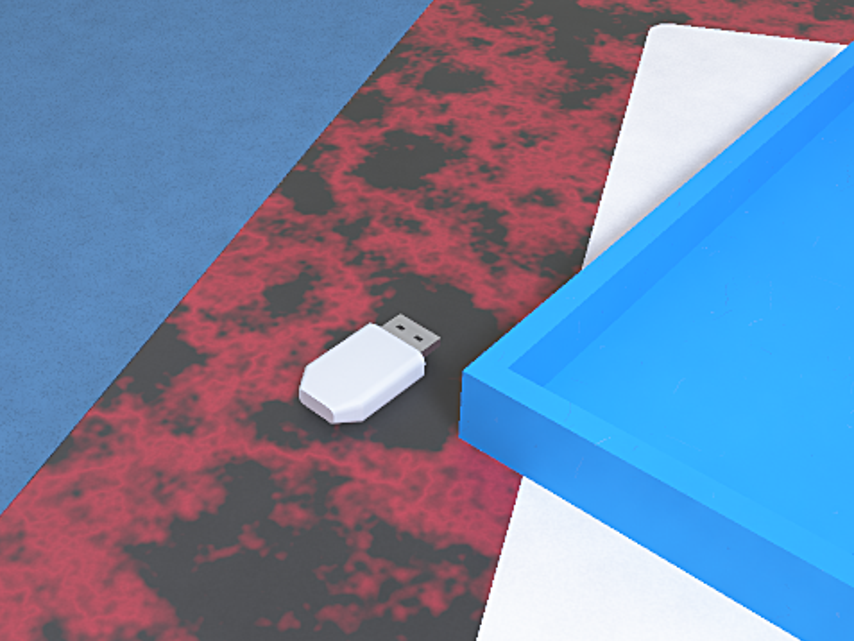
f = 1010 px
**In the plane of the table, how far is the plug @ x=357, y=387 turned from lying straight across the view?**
about 48°

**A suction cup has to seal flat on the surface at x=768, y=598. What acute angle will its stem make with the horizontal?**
about 0°

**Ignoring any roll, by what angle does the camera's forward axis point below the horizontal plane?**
about 40°

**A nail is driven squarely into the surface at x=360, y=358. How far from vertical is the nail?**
about 0°

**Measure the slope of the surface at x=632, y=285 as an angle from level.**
about 90°

